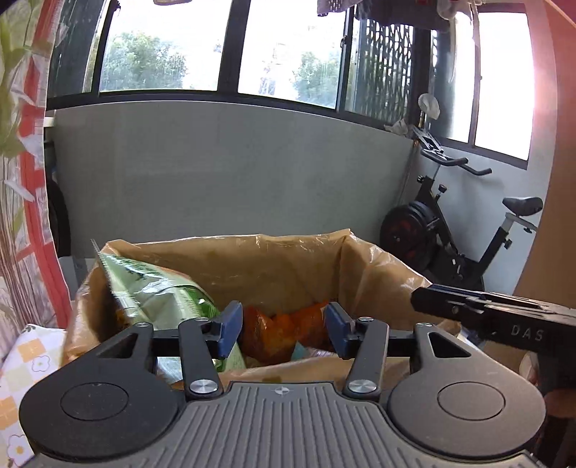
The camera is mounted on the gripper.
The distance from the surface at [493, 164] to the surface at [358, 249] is 1560 mm.
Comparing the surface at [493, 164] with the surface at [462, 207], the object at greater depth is the surface at [462, 207].
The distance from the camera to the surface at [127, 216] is 1187 mm.
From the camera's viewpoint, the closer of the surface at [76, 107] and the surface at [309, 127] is the surface at [76, 107].
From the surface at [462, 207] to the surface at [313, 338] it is 1622 mm.
